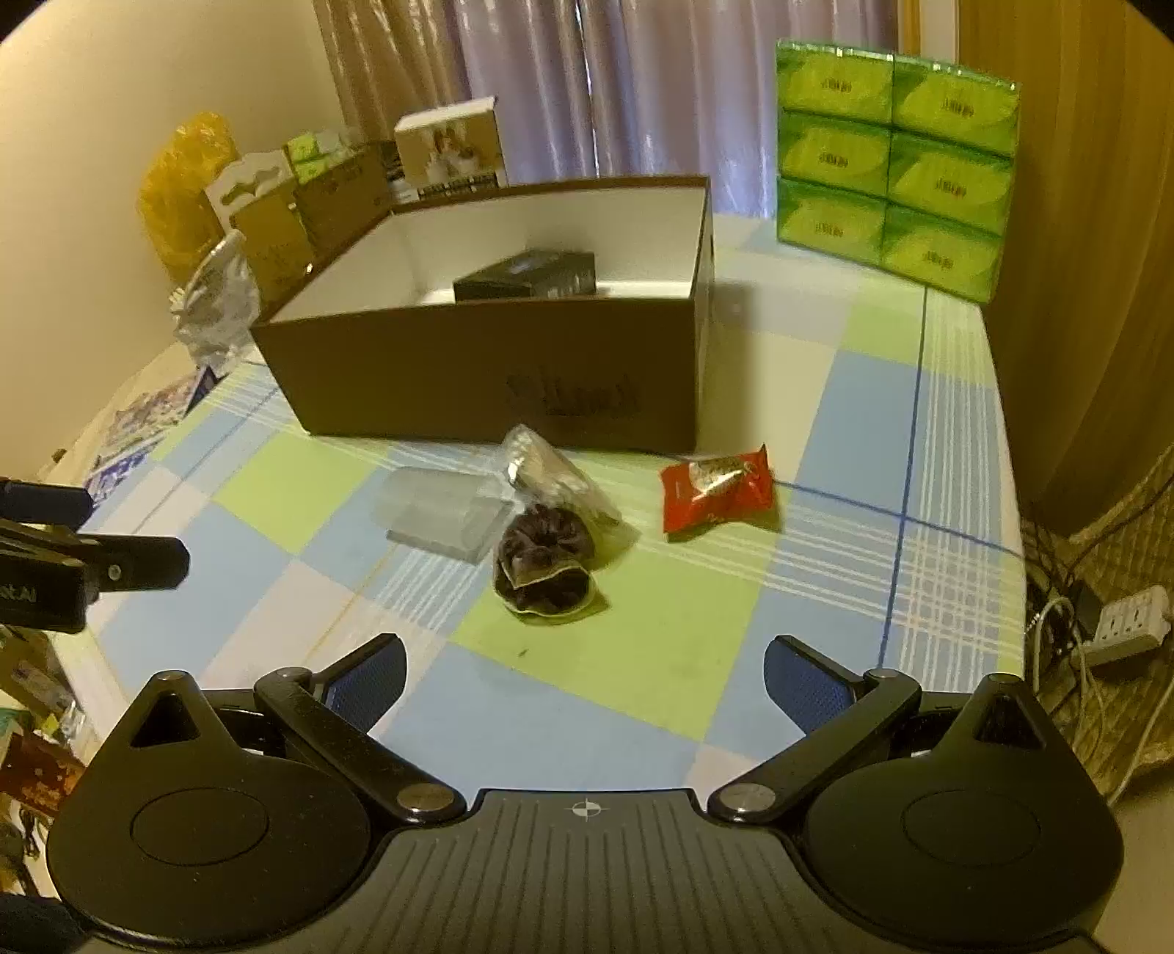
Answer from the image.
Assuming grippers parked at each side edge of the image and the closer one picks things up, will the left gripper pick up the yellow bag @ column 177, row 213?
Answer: Yes.
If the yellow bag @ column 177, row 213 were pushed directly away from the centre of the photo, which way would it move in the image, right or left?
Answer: Left.
